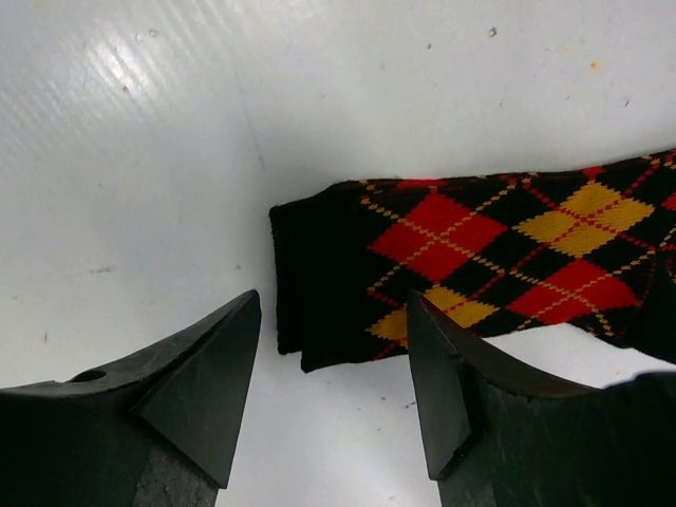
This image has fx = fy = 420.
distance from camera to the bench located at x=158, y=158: 14.3 cm
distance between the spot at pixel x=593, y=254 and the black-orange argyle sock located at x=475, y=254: 5.4 cm
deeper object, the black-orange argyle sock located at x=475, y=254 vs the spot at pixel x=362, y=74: The black-orange argyle sock located at x=475, y=254
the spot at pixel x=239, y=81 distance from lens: 13.7 cm
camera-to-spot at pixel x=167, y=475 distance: 7.6 cm
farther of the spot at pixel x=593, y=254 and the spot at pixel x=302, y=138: The spot at pixel x=593, y=254
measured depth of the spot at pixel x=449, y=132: 15.6 cm
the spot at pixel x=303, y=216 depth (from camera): 15.5 cm
